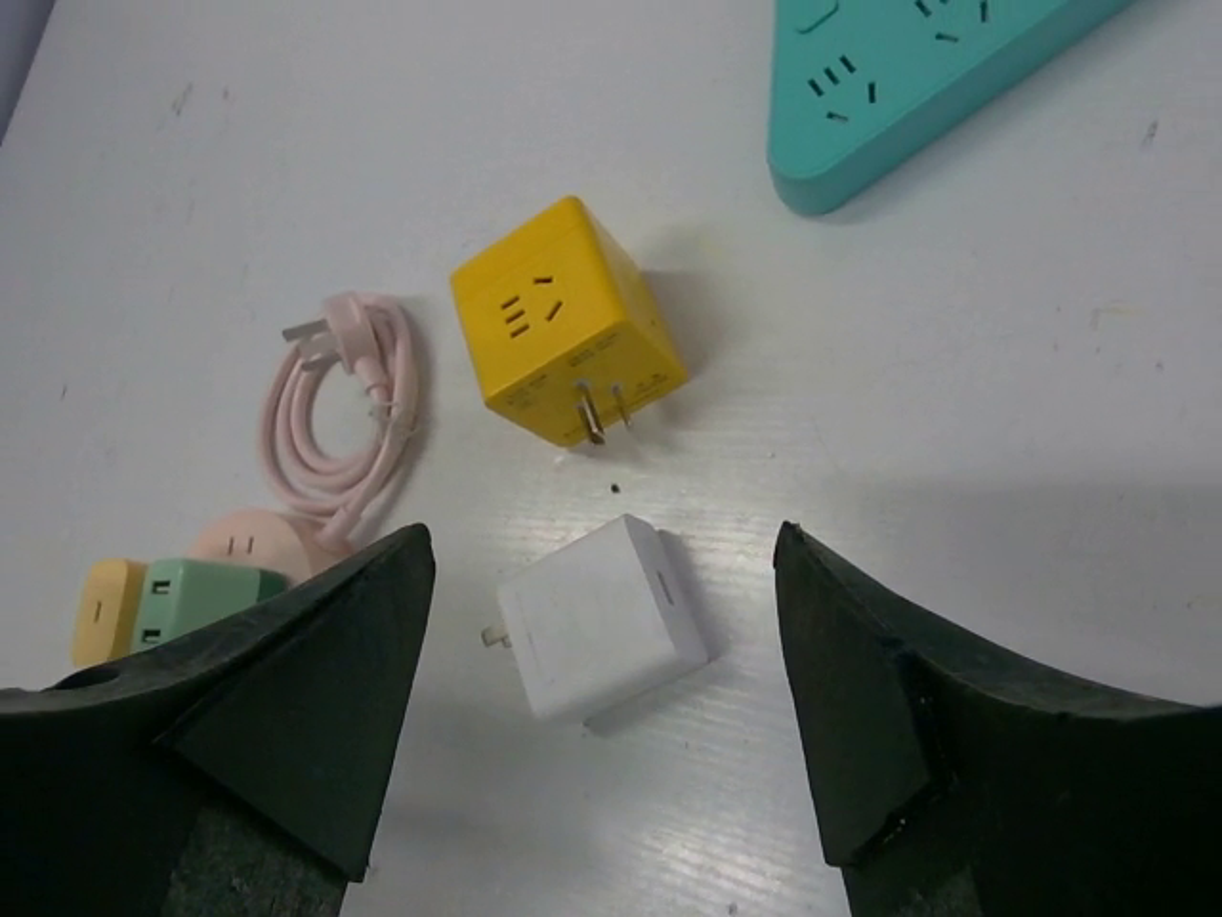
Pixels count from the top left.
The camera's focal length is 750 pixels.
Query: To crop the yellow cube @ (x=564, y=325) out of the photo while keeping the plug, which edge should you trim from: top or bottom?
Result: top
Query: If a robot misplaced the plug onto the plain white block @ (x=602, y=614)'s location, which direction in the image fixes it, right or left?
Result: left
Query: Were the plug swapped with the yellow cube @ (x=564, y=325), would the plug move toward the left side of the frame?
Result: no
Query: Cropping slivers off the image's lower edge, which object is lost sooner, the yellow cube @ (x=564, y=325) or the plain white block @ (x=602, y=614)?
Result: the plain white block
